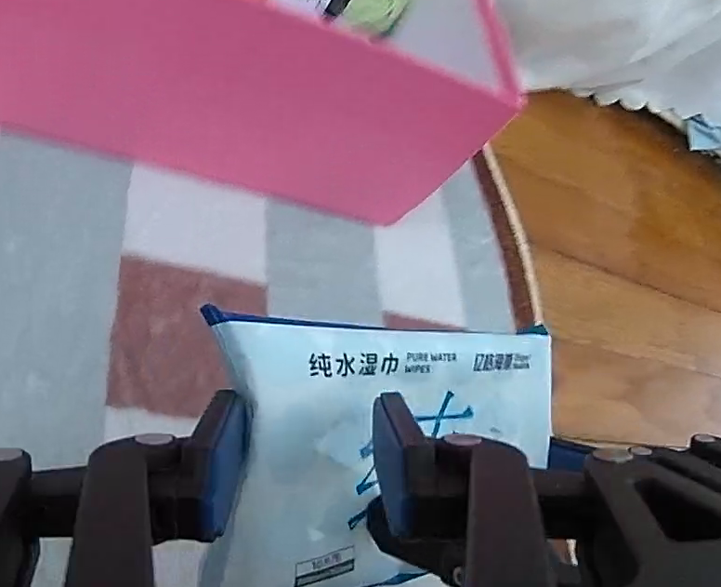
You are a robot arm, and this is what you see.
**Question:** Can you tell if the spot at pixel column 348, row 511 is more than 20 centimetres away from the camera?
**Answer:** no

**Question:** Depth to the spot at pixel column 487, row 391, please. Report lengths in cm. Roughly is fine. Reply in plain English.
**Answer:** Along the camera's viewing axis, the spot at pixel column 487, row 391 is 19 centimetres out.

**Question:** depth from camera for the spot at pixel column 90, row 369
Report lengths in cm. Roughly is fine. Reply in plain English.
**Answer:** From the viewpoint of this photo, the spot at pixel column 90, row 369 is 25 centimetres away.

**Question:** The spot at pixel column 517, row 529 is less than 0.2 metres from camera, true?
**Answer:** yes

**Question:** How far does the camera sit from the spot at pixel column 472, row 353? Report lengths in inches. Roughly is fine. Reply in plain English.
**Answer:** The estimated depth of the spot at pixel column 472, row 353 from the camera is 7 inches.

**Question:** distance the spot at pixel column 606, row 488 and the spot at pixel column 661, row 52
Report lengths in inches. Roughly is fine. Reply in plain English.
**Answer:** The direct distance between the spot at pixel column 606, row 488 and the spot at pixel column 661, row 52 works out to 22 inches.

